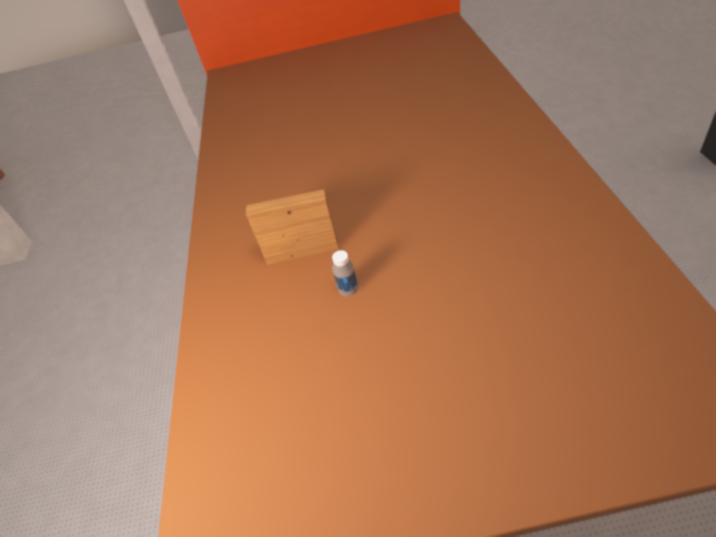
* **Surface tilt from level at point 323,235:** 90°
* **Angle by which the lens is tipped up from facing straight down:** 44°
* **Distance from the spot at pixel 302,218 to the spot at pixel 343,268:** 161 millimeters
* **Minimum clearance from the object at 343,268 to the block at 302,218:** 102 millimeters
